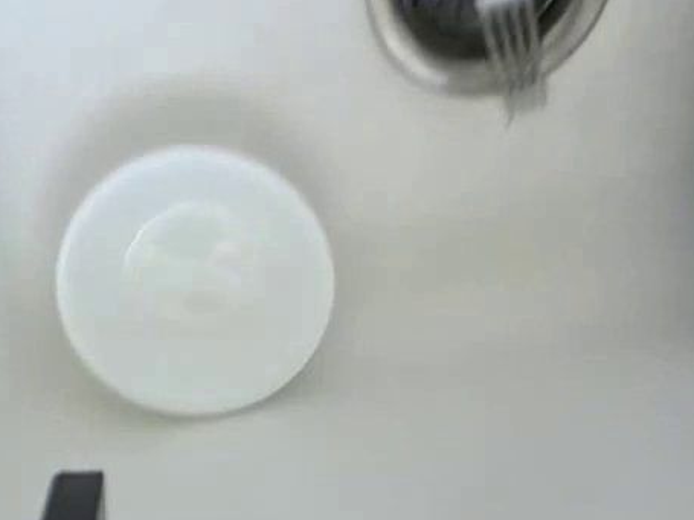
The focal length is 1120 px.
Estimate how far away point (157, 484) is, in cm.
61.4
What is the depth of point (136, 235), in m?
0.557
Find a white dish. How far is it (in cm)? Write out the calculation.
Location: (195, 281)
Edges: (55, 281), (334, 281)
Apparent size = 334 - 55 = 279 px
True size: about 13.9 cm
Distance = focal length * true size / apparent size = 1120 * 13.9 / 279 = 55.8 cm
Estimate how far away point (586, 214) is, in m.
0.574
